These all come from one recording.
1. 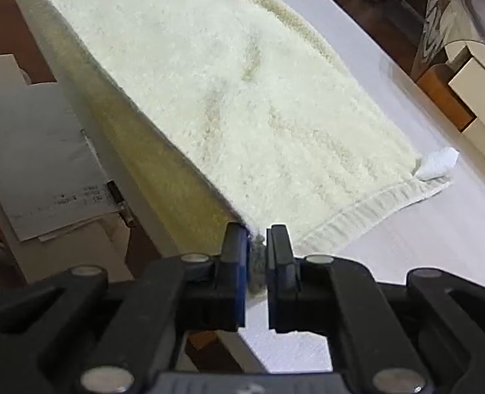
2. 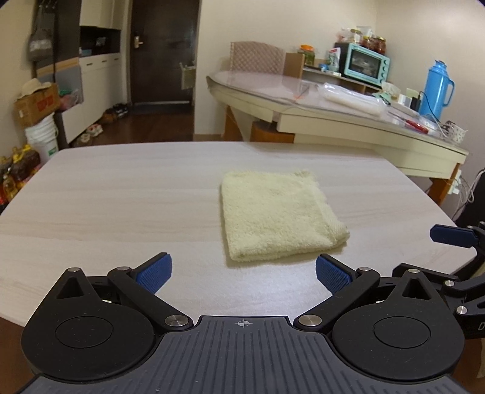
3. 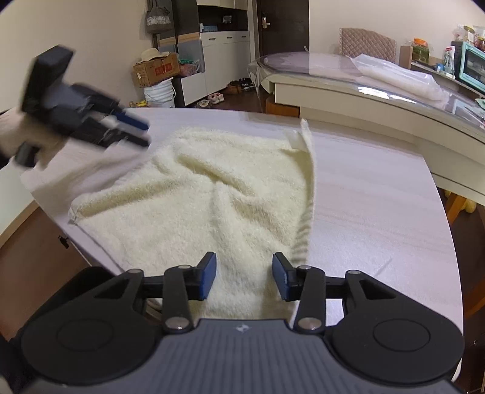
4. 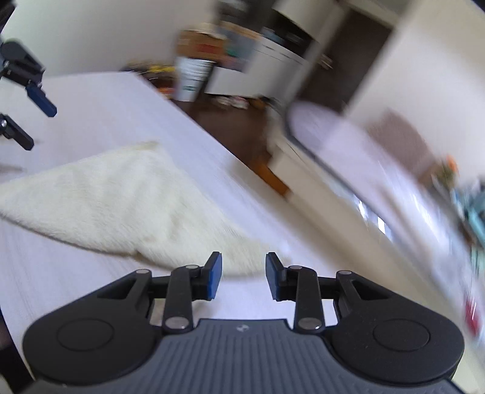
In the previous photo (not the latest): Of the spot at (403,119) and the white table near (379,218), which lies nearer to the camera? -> white table near (379,218)
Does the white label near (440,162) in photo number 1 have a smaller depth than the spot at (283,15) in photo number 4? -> Yes
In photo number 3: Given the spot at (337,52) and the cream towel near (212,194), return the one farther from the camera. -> spot at (337,52)
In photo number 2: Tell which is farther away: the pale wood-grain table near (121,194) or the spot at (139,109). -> spot at (139,109)
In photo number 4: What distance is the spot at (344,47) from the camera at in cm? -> 232.0
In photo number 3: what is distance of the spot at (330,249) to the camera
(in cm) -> 17.9
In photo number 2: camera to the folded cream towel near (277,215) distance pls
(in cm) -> 24.5
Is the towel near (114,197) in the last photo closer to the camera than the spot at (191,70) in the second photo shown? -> Yes
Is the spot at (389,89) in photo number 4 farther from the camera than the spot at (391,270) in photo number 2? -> Yes
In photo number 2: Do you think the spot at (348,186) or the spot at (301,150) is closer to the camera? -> spot at (348,186)
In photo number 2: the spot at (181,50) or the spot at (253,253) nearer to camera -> spot at (253,253)
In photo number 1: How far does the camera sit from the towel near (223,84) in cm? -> 26.4
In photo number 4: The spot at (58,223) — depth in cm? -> 17.4
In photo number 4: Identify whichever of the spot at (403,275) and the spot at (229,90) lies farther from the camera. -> spot at (229,90)
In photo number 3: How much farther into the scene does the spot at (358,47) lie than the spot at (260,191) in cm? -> 88.3
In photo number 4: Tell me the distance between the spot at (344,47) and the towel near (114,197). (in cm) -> 338.1
